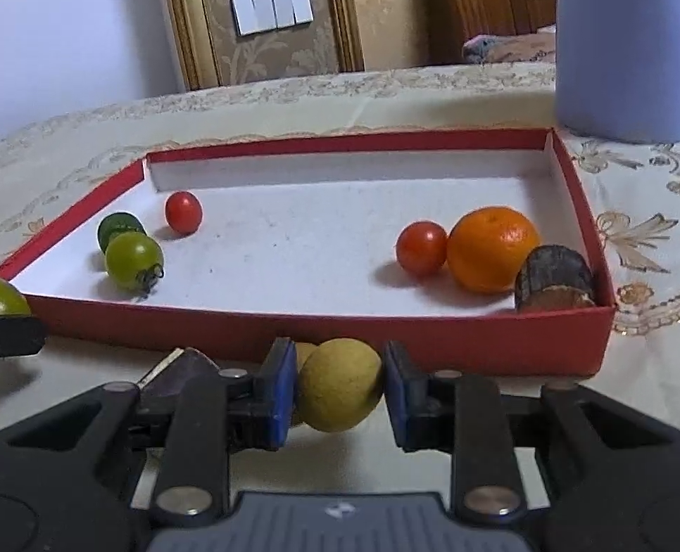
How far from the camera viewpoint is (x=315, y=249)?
29.9 cm

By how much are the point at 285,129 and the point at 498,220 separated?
33.9cm

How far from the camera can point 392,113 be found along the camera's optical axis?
50.6 cm

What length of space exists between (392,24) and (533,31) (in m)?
0.402

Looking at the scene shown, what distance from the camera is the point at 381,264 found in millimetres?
275

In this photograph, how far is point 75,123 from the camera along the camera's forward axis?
0.757 metres

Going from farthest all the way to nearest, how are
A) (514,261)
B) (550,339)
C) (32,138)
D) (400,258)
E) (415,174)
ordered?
(32,138)
(415,174)
(400,258)
(514,261)
(550,339)

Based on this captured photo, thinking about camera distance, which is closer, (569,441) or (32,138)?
(569,441)

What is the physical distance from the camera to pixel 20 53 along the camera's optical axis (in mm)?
864

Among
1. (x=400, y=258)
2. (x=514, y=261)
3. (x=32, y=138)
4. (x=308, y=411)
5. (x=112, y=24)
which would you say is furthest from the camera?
(x=112, y=24)

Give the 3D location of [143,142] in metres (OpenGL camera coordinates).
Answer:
(-0.230, 0.152, -0.567)

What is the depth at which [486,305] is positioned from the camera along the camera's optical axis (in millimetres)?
233

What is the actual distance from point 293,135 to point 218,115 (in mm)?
157

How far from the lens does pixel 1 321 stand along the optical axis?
0.629ft

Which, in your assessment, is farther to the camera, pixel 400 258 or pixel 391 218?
pixel 391 218

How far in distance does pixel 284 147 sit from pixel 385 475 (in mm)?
263

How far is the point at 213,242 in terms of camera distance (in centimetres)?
32.6

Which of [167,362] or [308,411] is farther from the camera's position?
[167,362]

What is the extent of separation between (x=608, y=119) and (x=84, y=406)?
16.56 inches

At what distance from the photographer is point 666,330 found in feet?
0.641

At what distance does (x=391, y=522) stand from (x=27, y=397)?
0.228 meters

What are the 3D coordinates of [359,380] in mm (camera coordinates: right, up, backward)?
(5, -27, -132)

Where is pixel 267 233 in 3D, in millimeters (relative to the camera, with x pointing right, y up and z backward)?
(-45, 27, -326)
